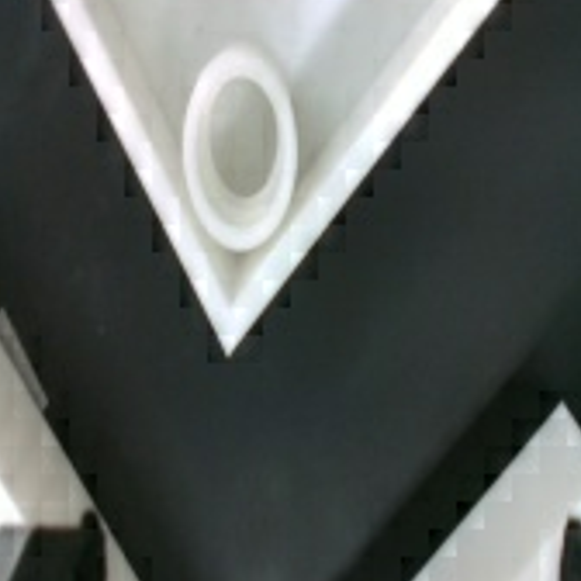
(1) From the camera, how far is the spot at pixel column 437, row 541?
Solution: 219 mm
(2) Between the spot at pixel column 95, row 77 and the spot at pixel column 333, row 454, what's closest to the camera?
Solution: the spot at pixel column 95, row 77
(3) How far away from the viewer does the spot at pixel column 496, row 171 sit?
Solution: 194 mm
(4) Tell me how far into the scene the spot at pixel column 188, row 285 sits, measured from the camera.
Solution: 199 mm
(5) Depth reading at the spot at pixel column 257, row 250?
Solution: 187 mm
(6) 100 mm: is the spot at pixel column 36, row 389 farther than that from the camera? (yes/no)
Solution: yes
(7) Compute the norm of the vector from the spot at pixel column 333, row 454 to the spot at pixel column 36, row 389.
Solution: 112 mm
